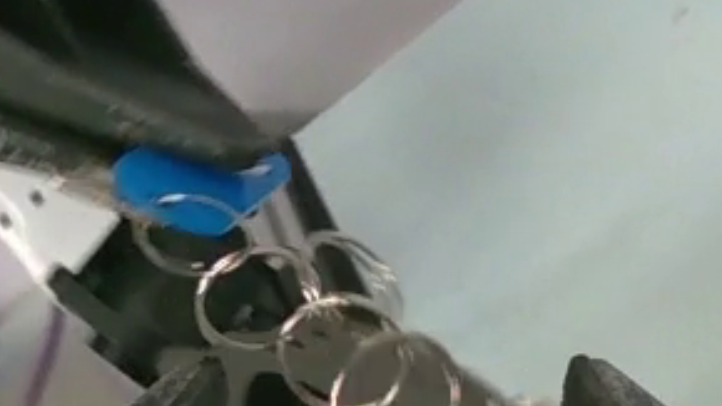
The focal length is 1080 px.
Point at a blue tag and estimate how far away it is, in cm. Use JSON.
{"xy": [195, 200], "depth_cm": 18.2}
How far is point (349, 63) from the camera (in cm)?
84.0
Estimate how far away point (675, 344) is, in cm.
47.7
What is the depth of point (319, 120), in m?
0.776
